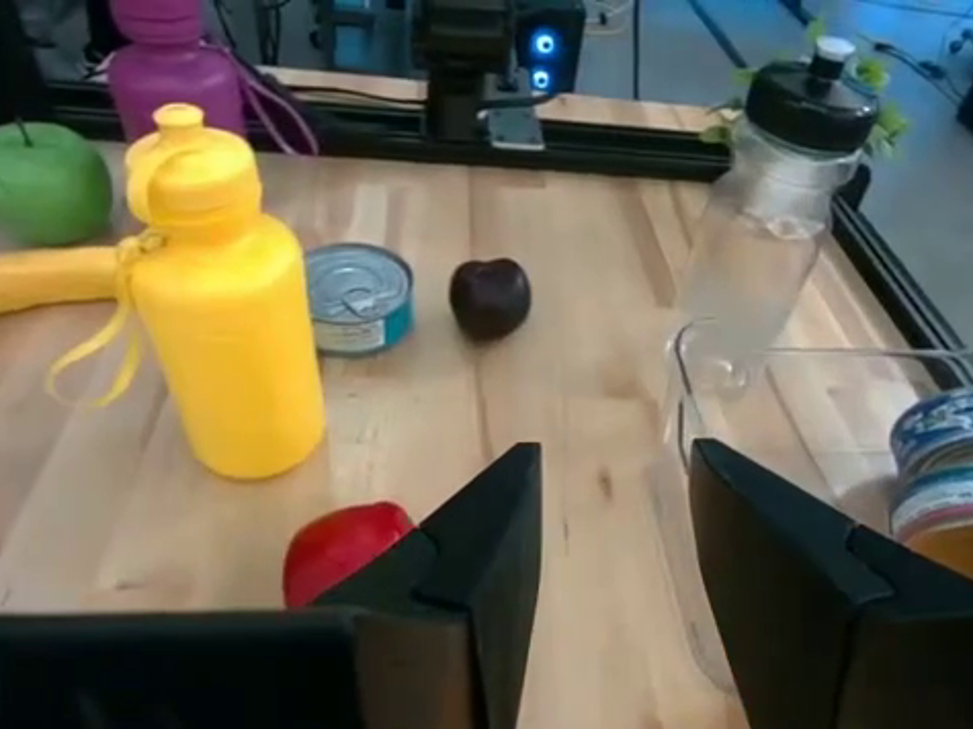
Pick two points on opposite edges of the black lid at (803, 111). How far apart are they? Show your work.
Actual size ≈ 5.6 cm
Edges: (767, 130), (859, 84)
Size in the image = √((859 − 767)² + (130 − 84)²) = 103 px
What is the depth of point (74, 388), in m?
0.390
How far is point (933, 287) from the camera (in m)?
2.230
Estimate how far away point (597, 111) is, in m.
0.748
